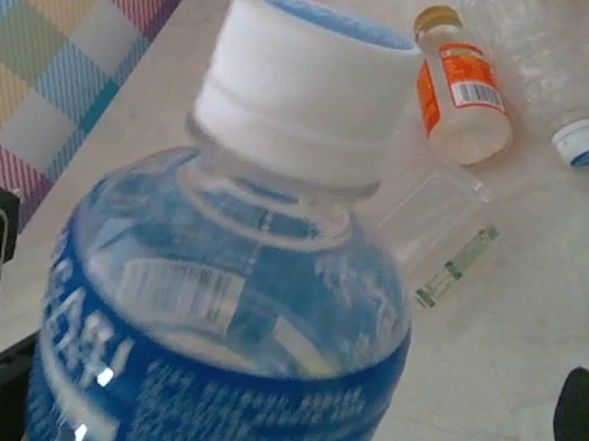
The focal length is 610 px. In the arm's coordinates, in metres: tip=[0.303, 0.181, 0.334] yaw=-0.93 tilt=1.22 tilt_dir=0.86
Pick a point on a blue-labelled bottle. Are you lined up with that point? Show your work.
Blue-labelled bottle: at (206, 393)
Spot straight below the gripper: (300, 431)
Gap right in the image ≈ -0.008 m
Gap up in the image ≈ 0.003 m
Image right, in the arm's axes = (cos(yaw), sin(yaw)) = (cos(-0.93), sin(-0.93)) = (0.598, -0.802)
Image up, in the arm's axes = (-sin(yaw), cos(yaw)) = (0.802, 0.598)
Move = gap right × image right + gap up × image up = -0.008 × (0.598, -0.802) + 0.003 × (0.802, 0.598) = (-0.002, 0.008) m
New position = tip + move = (0.303, 0.181) + (-0.002, 0.008) = (0.301, 0.189) m
Length of the move = √((-0.002)² + 0.008²) = 0.008 m
Lined up (within 0.02 m)? 0.008 < 0.02, so yes
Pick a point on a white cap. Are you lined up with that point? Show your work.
White cap: at (582, 143)
Spot straight below the gripper: (300, 431)
Gap right in the image ≈ 0.089 m
Gap up in the image ≈ 0.246 m
Image right, in the arm's axes = (cos(yaw), sin(yaw)) = (cos(-0.93), sin(-0.93)) = (0.598, -0.802)
Image up, in the arm's axes = (-sin(yaw), cos(yaw)) = (0.802, 0.598)
Move = gap right × image right + gap up × image up = 0.089 × (0.598, -0.802) + 0.246 × (0.802, 0.598) = (0.251, 0.076) m
New position = tip + move = (0.303, 0.181) + (0.251, 0.076) = (0.554, 0.257) m
Length of the move = √(0.251² + 0.076²) = 0.262 m
Lined up (within 0.02 m)? 0.262 ≥ 0.02, so no
